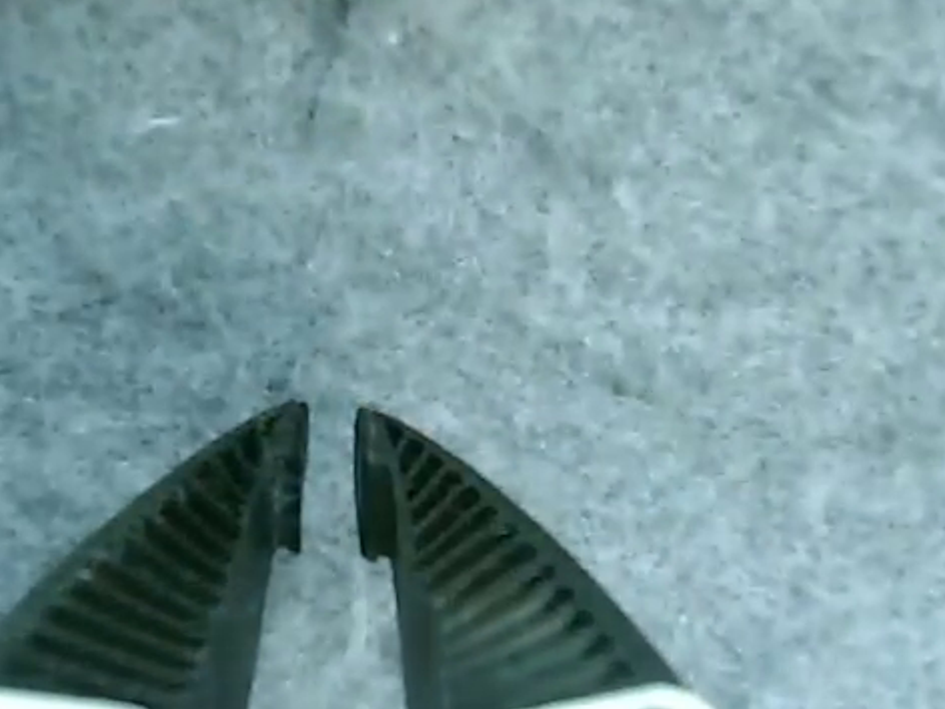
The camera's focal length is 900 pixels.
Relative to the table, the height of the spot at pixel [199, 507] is 3.1 cm.
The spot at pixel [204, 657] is 4.8 cm above the table.
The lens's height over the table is 13.6 cm.
